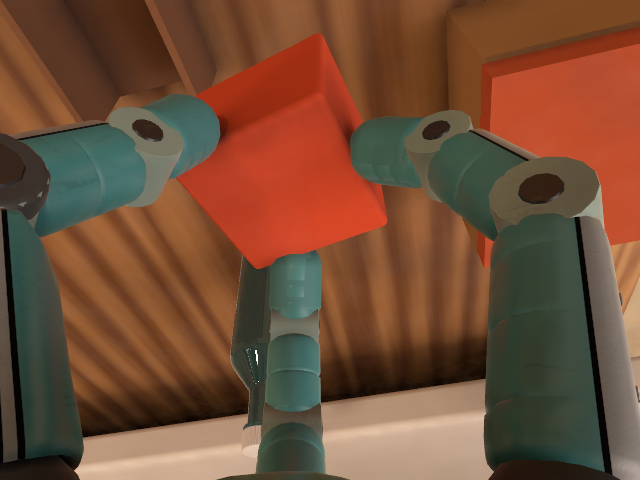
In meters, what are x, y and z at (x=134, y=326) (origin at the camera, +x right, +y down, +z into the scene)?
(-0.253, 0.118, 0.598)

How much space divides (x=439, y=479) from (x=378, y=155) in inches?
27.86

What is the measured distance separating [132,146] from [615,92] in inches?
11.43

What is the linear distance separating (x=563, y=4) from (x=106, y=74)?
1.117 feet

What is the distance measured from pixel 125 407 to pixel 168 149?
0.793m

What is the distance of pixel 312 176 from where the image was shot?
4.98 inches

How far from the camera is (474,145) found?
0.305ft

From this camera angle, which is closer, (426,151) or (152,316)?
(426,151)

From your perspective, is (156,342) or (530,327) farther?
(156,342)

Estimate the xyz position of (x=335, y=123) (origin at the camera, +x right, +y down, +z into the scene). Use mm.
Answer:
(4, -31, 116)

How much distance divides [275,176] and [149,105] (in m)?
0.038

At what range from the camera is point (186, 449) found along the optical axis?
58.2cm

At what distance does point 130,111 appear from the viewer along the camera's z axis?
0.317 feet

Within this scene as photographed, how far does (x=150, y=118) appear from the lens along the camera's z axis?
99mm

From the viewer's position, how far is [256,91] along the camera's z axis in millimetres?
130

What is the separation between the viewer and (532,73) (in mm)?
257

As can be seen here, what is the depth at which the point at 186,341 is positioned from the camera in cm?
62.8

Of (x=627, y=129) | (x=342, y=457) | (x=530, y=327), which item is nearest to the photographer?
(x=530, y=327)

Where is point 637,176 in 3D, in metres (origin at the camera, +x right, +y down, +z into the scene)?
(0.226, -0.045, 0.313)

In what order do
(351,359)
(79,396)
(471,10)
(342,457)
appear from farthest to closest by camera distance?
(79,396) → (351,359) → (342,457) → (471,10)

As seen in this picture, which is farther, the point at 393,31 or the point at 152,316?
the point at 152,316

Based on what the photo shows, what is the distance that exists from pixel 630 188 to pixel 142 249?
0.465 m

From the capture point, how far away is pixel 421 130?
0.107m
